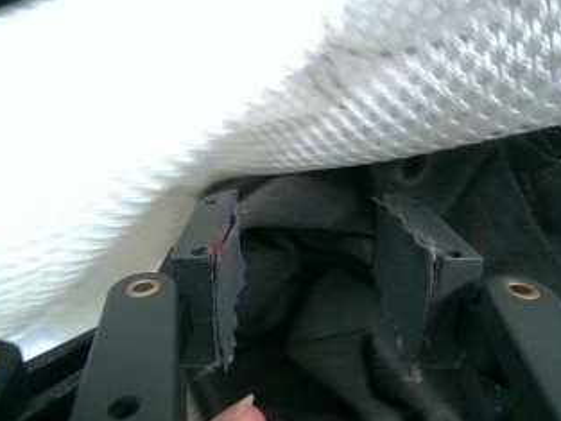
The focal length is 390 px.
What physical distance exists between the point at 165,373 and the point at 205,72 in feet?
0.294

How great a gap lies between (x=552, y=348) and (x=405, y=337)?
0.034 metres

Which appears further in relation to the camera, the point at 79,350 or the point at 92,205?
the point at 92,205

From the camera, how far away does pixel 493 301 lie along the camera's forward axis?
0.065 metres

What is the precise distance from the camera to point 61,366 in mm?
62

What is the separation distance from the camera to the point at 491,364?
0.065 metres

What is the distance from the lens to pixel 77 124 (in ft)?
0.380

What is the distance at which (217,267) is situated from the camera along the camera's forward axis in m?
0.080

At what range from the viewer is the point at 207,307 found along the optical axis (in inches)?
3.01

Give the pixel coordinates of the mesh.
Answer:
(431,104)

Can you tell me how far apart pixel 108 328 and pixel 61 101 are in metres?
0.082

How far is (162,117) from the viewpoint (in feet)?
0.390

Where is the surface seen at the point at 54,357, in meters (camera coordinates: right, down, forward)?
(-0.036, 0.024, 0.061)

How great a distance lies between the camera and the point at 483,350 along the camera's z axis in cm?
6.7

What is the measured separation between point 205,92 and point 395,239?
70 millimetres

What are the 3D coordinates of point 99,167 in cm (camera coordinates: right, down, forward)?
(-5.8, -1.4, 12.2)

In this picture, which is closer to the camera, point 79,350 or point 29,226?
point 79,350
